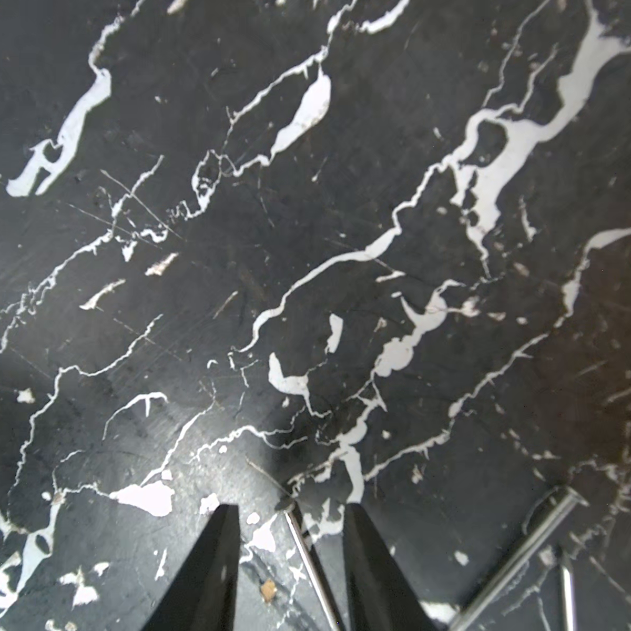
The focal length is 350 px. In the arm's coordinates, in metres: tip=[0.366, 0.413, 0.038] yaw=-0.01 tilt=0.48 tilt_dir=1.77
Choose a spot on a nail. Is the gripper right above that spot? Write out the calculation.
Nail: pixel (308, 558)
Going straight down, the gripper lands at: (299, 483)
Error right in the image: about 0.002 m
Error up in the image: about -0.023 m
Image right, in the arm's axes = (cos(yaw), sin(yaw)) = (cos(-0.01), sin(-0.01)) = (1.000, -0.010)
Image up, in the arm's axes = (-sin(yaw), cos(yaw)) = (0.010, 1.000)
Move = error right * image right + error up * image up = 0.002 * (1.000, -0.010) + (-0.023) * (0.010, 1.000) = (0.002, -0.023) m
Goal = tip + move = (0.366, 0.413) + (0.002, -0.023) = (0.368, 0.390) m
Length of the move = sqrt(0.002^2 + (-0.023)^2) = 0.023 m
Lined up (within 0.02 m)? 0.023 >= 0.02, so no
